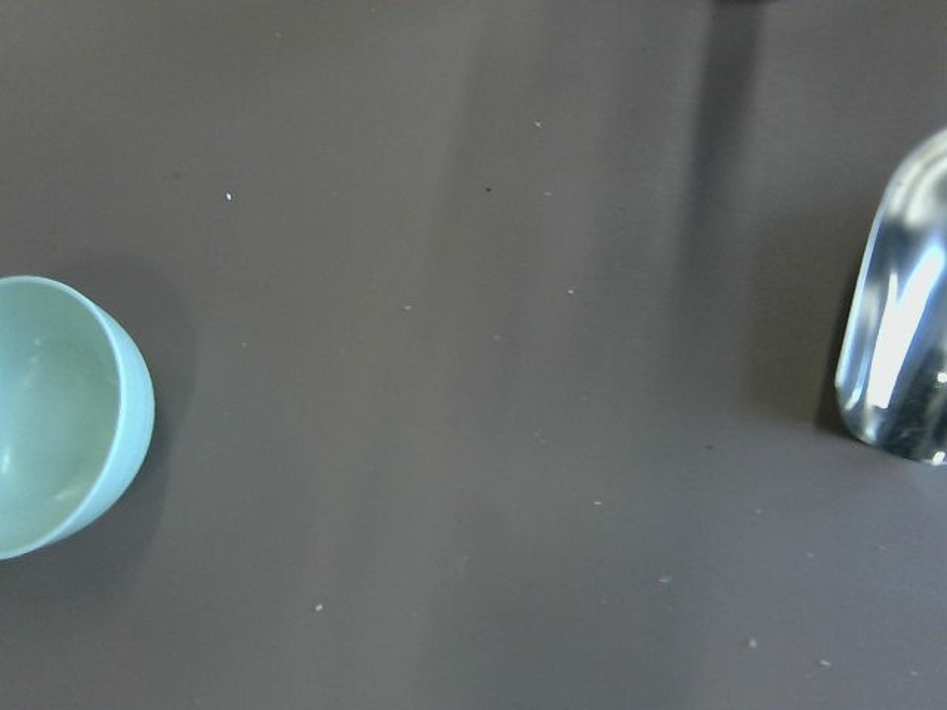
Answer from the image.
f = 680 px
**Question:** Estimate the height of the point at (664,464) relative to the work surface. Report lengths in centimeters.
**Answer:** 0.0 cm

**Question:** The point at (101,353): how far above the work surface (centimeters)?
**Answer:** 1.5 cm

